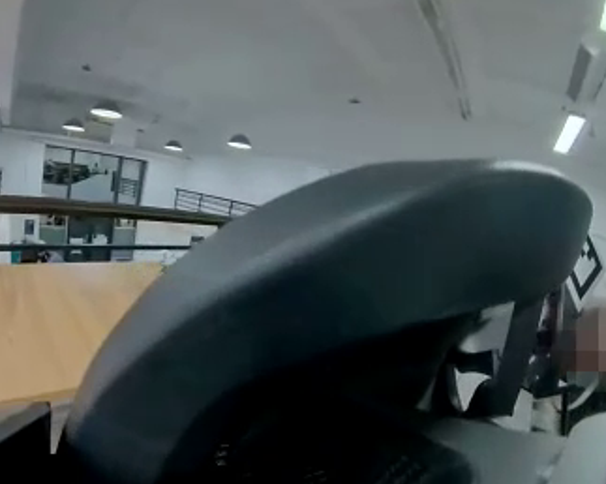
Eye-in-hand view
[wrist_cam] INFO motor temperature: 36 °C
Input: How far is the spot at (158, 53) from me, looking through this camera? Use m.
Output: 3.89 m
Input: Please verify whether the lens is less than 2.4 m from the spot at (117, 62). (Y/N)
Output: N
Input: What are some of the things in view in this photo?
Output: A dark curved object, ceiling lamps, a railing, a wooden surface, glass panels
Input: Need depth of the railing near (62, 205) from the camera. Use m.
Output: 1.05 m
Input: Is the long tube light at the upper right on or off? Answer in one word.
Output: On
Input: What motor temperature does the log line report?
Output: The log line reports a motor temperature of 36 °C.
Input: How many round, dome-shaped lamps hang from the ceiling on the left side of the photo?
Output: Four lamps
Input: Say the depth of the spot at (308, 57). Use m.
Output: 4.19 m
